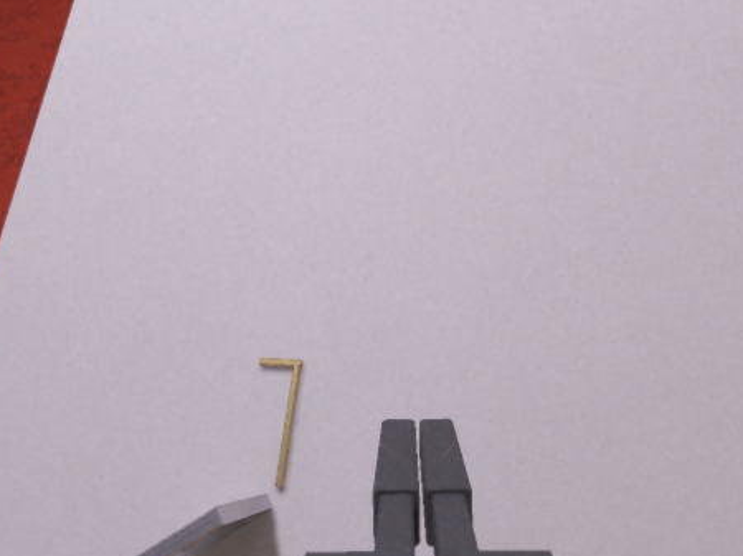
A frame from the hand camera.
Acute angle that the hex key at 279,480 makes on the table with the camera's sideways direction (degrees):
85
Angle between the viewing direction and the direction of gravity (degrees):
24
